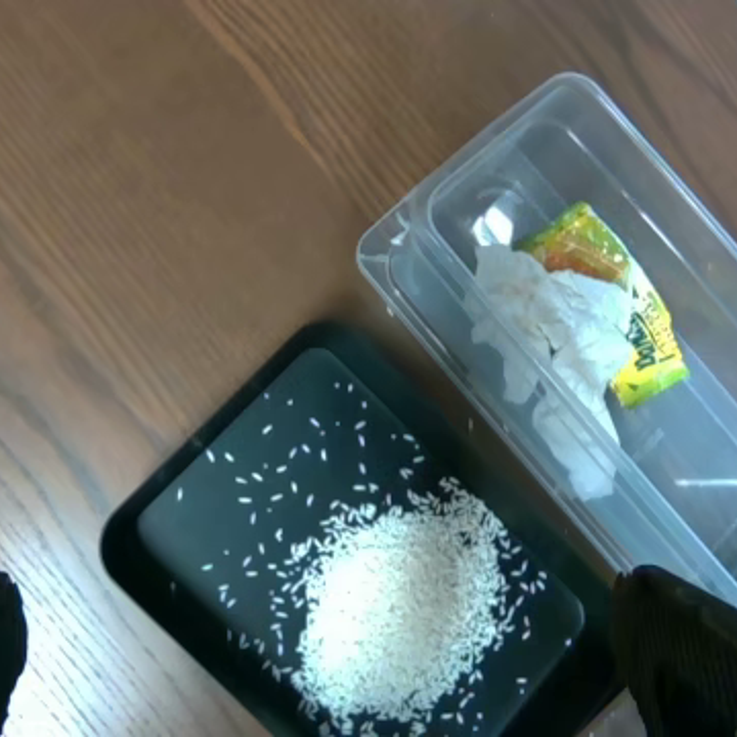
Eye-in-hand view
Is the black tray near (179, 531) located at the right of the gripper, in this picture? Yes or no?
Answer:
no
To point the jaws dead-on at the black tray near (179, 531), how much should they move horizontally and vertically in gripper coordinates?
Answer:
left by 0.079 m, then down by 0.185 m
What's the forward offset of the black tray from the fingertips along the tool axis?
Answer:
0.238 m
